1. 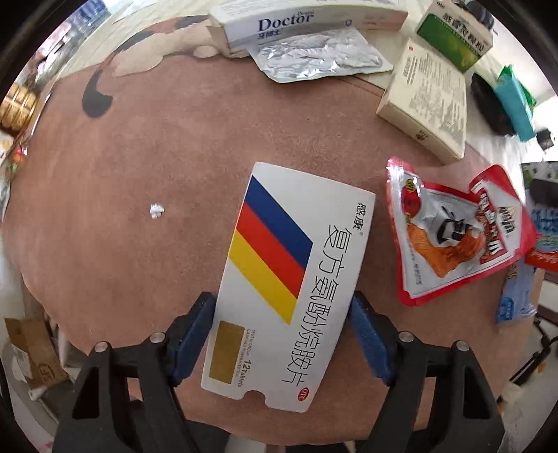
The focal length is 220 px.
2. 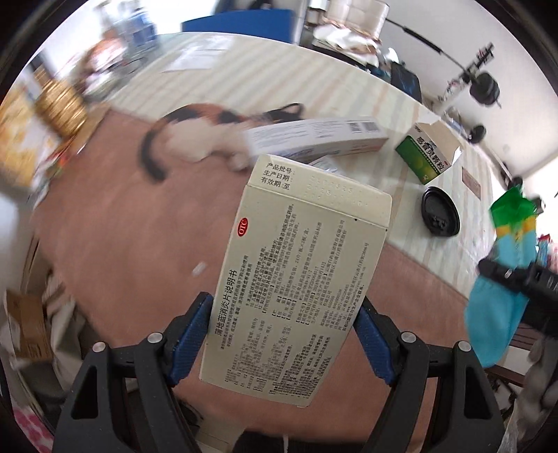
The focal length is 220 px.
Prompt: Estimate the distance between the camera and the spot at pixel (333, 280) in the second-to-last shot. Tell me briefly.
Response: 11.8 centimeters or so.

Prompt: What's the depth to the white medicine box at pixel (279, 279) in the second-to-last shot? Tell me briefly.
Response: I'd say 11.9 centimeters.

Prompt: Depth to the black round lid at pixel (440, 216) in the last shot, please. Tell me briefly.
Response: That's 30.3 centimeters.

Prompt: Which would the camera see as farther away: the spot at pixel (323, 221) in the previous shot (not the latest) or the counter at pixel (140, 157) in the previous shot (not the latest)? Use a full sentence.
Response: The counter at pixel (140, 157) in the previous shot (not the latest) is farther.

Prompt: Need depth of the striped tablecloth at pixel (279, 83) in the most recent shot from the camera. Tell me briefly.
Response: Roughly 35.8 centimeters.

